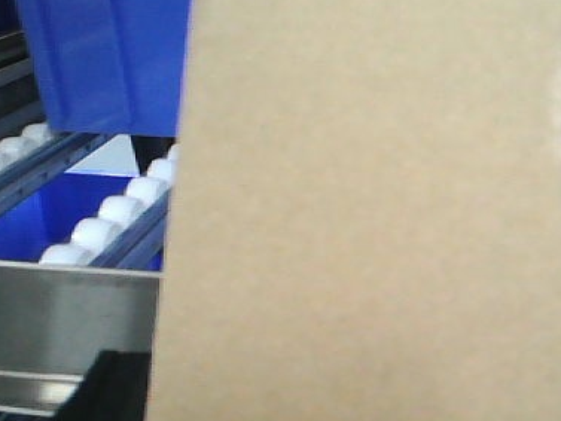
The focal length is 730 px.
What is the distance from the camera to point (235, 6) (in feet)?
0.29

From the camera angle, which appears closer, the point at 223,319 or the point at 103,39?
the point at 223,319

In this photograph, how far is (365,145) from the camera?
8.4 centimetres

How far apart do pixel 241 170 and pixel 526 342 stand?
38 millimetres

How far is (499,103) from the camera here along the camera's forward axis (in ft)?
0.27

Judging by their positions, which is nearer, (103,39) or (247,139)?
(247,139)

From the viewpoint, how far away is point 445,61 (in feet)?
0.27

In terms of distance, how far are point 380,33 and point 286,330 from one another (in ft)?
0.12

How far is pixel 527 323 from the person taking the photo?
7.9 centimetres

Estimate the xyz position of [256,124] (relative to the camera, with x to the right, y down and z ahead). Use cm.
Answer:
(-0.3, -1.0, 8.7)

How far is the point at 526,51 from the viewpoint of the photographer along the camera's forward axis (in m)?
0.08

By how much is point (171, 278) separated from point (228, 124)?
0.063 feet

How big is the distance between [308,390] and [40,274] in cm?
35.1

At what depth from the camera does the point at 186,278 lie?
87mm

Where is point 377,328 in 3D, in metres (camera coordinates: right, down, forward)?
(0.011, 0.013, 0.082)

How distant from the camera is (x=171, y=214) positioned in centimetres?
8.7

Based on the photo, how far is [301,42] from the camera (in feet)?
0.29

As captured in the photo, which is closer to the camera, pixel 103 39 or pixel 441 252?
pixel 441 252

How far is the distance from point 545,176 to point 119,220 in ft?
1.47

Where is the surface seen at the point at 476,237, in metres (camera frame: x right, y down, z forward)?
(0.022, 0.003, 0.081)

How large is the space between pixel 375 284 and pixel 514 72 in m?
0.03
